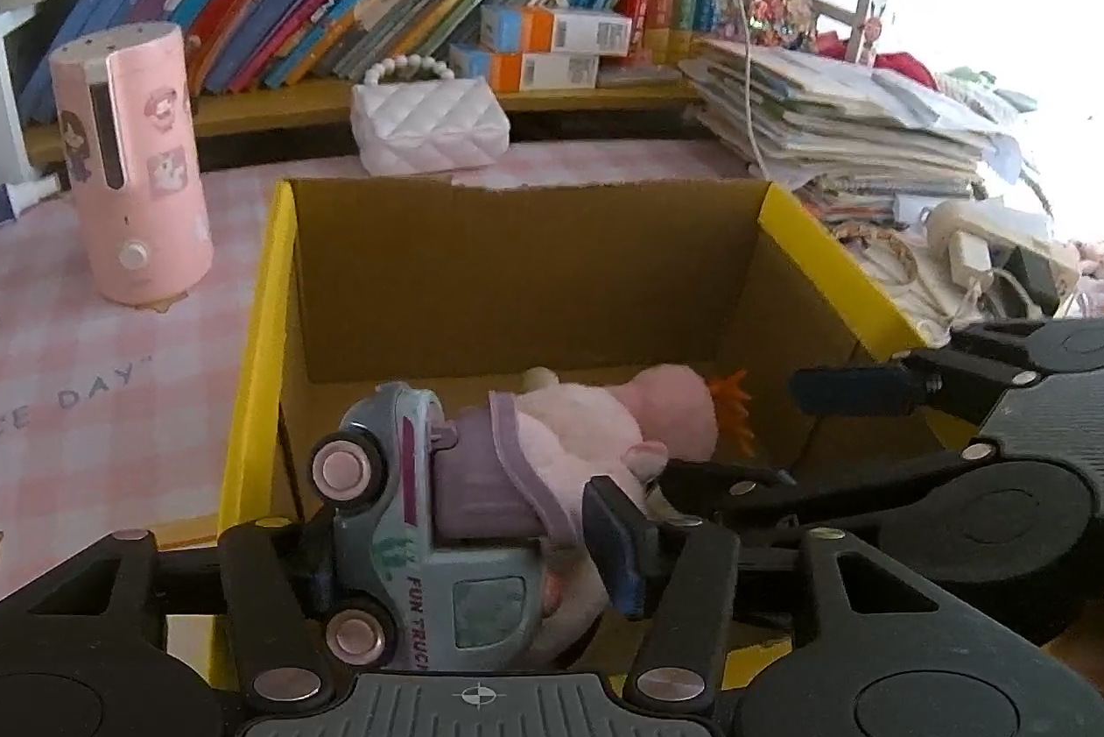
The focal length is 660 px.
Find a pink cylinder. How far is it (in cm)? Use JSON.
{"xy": [121, 83], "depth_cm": 29.2}
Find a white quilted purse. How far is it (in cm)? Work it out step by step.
Location: (446, 124)
Edge pixels: (351, 118), (501, 108)
Size in the image = √((501 − 351)² + (118 − 108)²) = 150 px
True size ≈ 12.7 cm
Distance from the camera = focal length × true size / size in the image = 660 × 12.7 / 150 = 55.9 cm
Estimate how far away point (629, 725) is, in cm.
5.4
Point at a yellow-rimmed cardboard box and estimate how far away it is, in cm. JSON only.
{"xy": [437, 286], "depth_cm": 30.0}
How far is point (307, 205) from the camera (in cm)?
26.7
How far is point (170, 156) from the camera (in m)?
0.340
